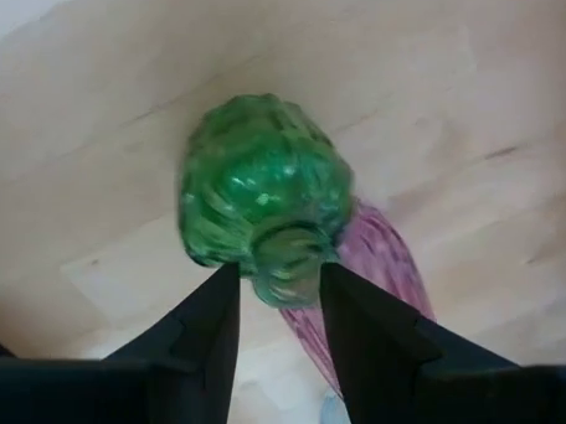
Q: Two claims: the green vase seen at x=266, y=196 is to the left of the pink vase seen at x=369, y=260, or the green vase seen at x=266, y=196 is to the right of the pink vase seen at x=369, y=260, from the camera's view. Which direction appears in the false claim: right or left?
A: right
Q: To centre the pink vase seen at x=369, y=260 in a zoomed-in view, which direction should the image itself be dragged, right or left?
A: left
